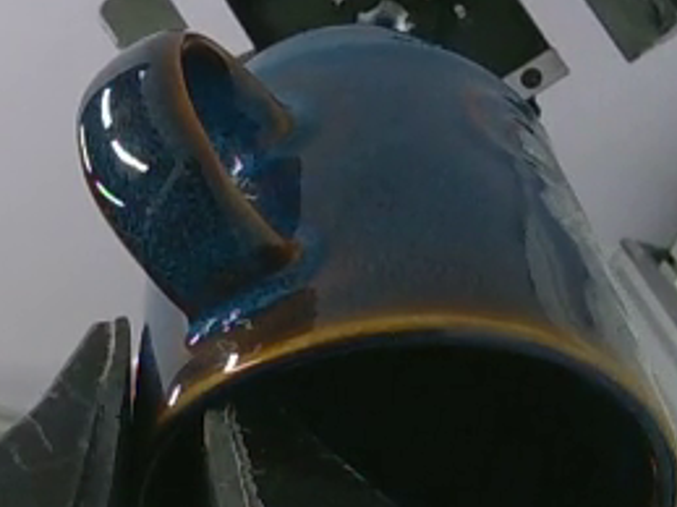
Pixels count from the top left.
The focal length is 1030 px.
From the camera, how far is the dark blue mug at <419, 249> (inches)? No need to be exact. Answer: It's 4 in away.
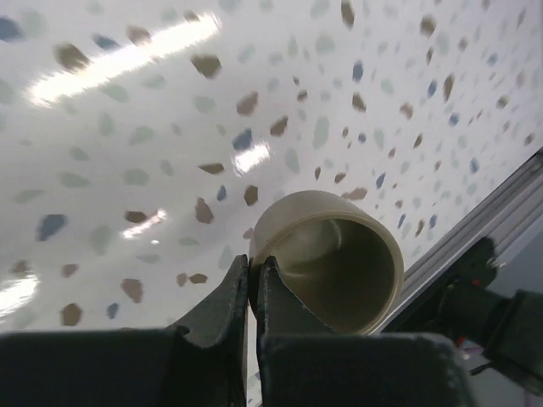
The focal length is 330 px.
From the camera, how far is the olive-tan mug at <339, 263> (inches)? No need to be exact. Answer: It's 7 in away.
